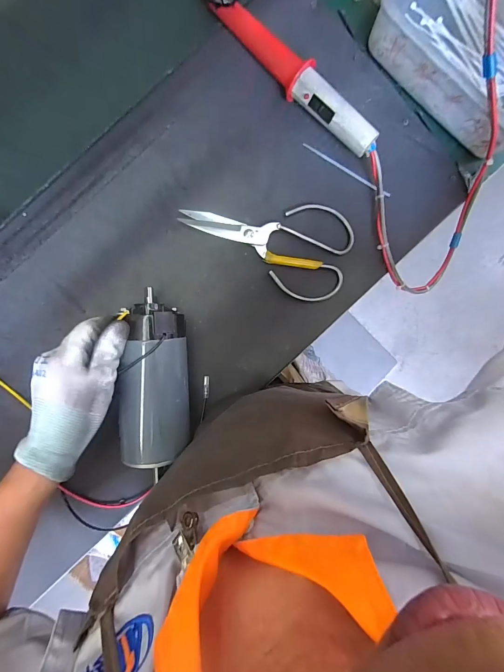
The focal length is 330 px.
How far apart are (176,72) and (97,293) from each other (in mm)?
273

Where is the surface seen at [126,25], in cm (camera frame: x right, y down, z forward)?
(-14.0, -34.6, 36.4)

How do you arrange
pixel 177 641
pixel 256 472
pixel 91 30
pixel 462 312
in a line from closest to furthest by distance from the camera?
pixel 177 641 → pixel 256 472 → pixel 91 30 → pixel 462 312

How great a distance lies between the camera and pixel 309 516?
0.21 m

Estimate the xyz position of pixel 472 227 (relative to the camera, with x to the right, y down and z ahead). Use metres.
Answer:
(0.785, -0.386, 1.163)

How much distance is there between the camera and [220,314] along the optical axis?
0.40 m

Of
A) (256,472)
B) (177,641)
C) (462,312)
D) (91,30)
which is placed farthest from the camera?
(462,312)

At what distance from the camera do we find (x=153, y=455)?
1.126ft

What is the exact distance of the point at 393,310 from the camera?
121.7cm

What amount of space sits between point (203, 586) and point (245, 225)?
34.2 centimetres

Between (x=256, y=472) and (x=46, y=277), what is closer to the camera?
(x=256, y=472)

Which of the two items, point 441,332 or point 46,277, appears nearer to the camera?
point 46,277

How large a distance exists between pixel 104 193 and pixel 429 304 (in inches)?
47.96

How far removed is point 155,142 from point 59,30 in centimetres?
15.7

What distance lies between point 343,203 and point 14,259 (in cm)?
39.9

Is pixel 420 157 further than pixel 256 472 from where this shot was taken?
Yes

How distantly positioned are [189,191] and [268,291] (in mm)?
152

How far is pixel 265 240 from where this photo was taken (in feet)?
1.29

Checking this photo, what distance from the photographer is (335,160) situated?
401 millimetres

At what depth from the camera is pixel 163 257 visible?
39.1cm

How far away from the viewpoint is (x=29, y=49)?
37.1cm

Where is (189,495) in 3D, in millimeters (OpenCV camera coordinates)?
(-39, 101, 207)

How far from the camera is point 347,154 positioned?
0.39 m
